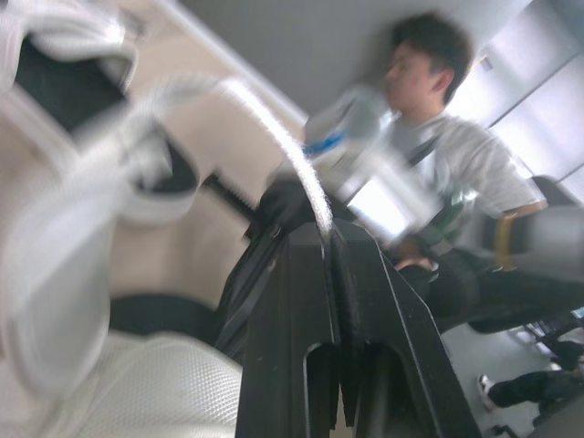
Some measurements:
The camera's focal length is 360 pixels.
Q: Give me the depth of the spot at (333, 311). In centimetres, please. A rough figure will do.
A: I'd estimate 6 centimetres.
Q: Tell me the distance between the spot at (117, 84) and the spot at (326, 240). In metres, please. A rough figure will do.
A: Straight line: 0.22 metres.
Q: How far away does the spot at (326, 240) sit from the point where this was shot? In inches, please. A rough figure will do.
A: The depth is 3 inches.
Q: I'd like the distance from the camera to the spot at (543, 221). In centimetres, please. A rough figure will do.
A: 31 centimetres from the camera.
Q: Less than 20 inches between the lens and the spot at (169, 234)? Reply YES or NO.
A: YES
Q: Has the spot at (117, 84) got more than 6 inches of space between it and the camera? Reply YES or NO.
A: YES
